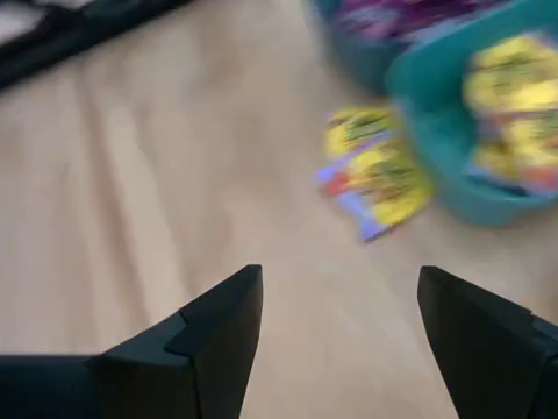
[request] Do you think the yellow candy located at (376, 175) or the spot at pixel (181, 19) is closer to the camera?
[reply] yellow candy located at (376, 175)
[request] Do you think the spot at pixel (324, 132) or the spot at pixel (394, 271) is closer to the camera?
[reply] spot at pixel (394, 271)
[request] Do you think the spot at pixel (496, 26) or the spot at pixel (415, 16) is closer to the camera?
[reply] spot at pixel (496, 26)
